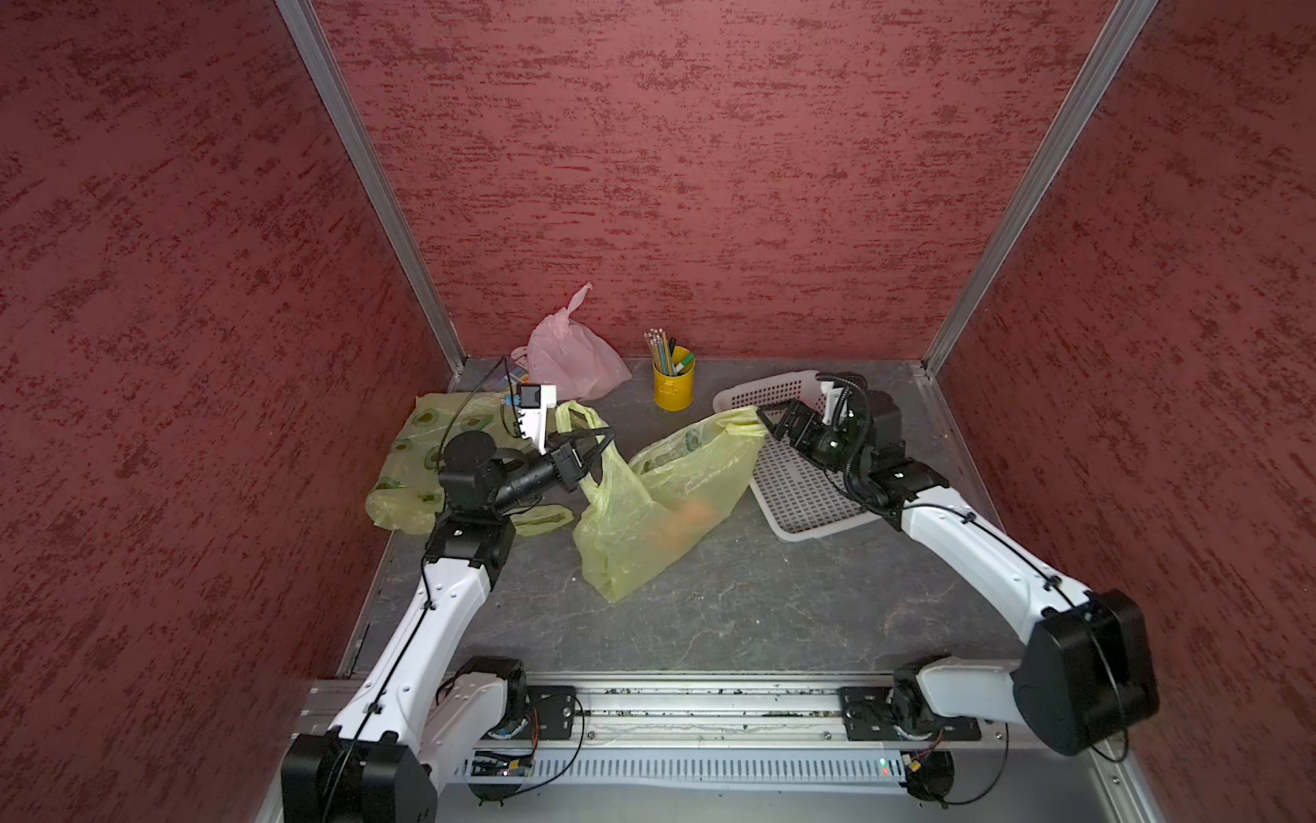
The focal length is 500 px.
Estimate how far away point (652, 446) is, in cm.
78.5
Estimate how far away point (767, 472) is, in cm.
102.8
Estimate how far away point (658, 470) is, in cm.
80.6
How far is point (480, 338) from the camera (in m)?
1.217
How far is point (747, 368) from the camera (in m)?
1.227
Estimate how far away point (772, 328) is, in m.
1.184
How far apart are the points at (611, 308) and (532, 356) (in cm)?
22.9
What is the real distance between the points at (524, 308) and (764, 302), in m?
0.555
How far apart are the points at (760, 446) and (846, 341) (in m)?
0.520
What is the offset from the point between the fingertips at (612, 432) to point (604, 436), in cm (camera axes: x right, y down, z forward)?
-1.1, 0.5, -0.6
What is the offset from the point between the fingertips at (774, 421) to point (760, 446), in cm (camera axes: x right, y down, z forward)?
-2.0, 4.3, 2.5
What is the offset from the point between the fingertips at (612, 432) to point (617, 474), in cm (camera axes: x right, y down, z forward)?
0.6, 6.1, 0.7
